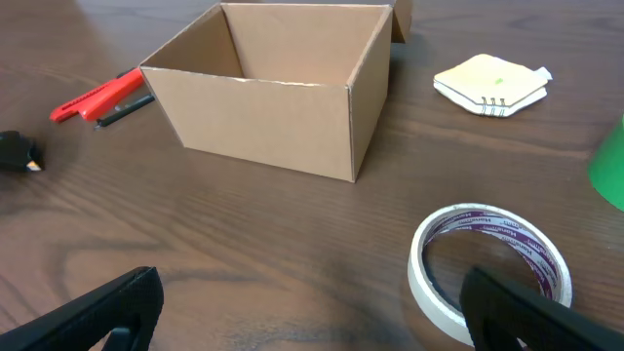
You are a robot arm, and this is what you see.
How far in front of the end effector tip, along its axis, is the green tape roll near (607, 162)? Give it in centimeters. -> Roughly 14.7 cm
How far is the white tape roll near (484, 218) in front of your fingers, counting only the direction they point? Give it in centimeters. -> Roughly 12.0 cm
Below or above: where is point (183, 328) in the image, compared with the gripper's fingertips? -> Below
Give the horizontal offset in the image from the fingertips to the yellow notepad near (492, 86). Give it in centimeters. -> 18.5 cm right
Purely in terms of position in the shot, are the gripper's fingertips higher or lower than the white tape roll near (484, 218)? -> Lower
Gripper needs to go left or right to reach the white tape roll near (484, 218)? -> Right
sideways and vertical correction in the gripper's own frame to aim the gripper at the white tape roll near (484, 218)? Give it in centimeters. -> 12.4 cm right; 5.1 cm down
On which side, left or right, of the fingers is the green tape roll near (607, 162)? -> Right
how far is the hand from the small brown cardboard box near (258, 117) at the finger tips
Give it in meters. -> Roughly 0.187 m
